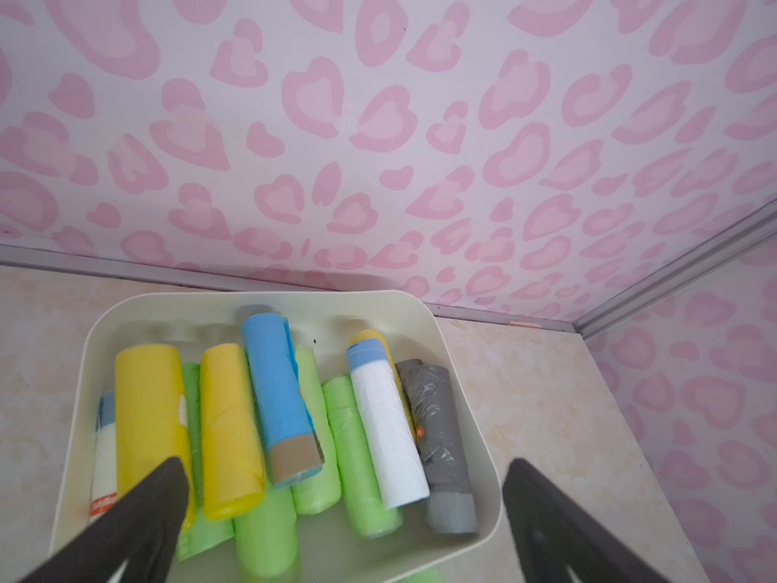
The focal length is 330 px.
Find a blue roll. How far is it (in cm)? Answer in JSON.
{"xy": [280, 399], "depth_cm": 28.7}
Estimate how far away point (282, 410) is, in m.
0.28
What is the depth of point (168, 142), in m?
0.30
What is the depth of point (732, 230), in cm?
47.4
